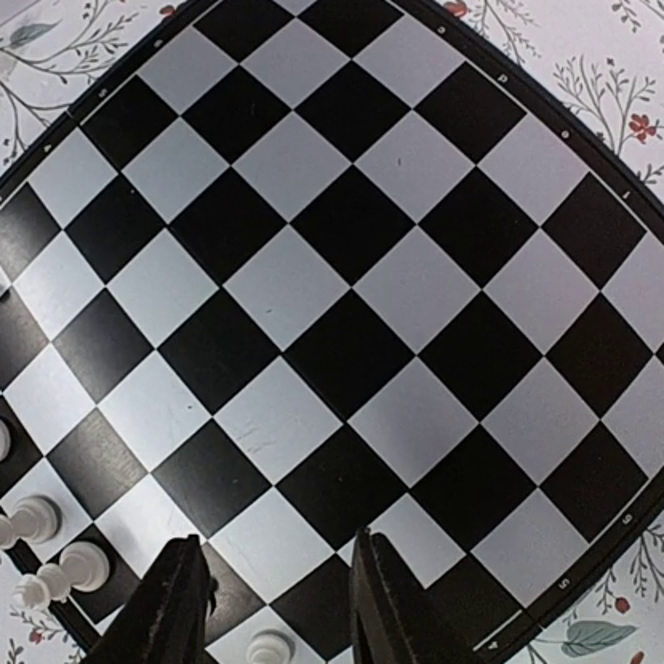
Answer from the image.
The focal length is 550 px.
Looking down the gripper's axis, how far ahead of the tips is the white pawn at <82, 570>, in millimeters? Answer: 46 mm
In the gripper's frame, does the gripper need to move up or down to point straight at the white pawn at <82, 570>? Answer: Down
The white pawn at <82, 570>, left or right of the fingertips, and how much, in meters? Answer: Left by 0.067 m
